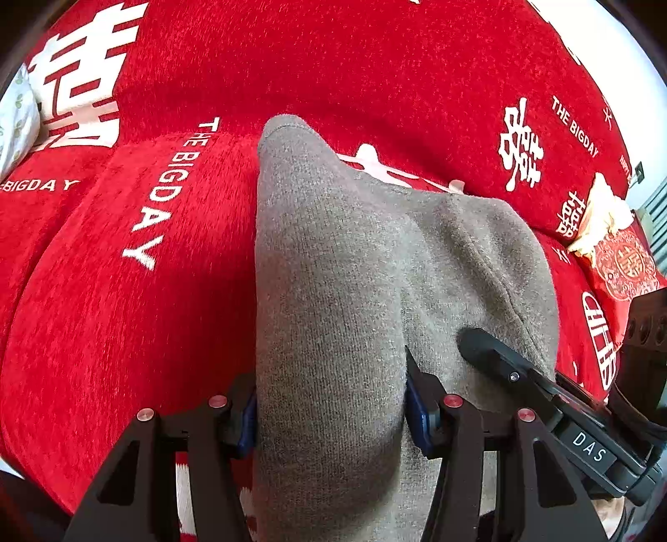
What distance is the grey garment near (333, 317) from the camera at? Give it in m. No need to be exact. 0.09
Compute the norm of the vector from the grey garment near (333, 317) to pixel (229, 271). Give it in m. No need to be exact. 0.12
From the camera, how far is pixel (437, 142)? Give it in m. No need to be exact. 0.34
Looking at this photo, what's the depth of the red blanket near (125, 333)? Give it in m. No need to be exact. 0.12
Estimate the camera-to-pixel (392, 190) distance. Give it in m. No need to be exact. 0.20
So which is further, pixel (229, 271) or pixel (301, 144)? pixel (229, 271)
